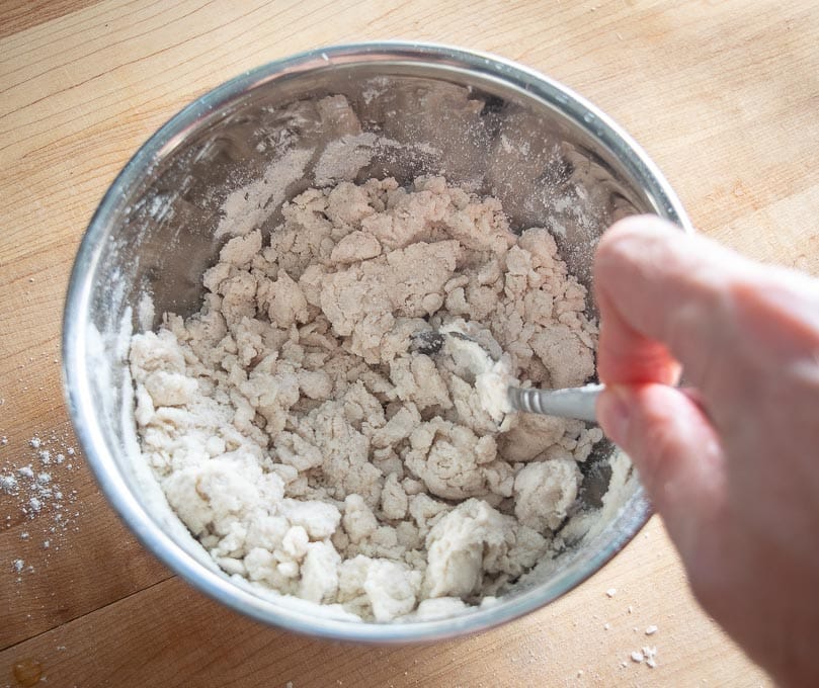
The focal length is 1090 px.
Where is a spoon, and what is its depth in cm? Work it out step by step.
Location: (517, 394)
Endpoints: (416, 333), (596, 418)
Size in pixels = sqrt((596 - 416)**2 + (418 - 333)**2) = 199 px
True size ~ 6.8 cm
Depth = focal length * true size / size in pixels = 1090 * 6.8 / 199 = 37.2 cm
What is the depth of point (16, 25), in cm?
45.6
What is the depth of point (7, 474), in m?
0.418
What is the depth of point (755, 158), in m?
0.447
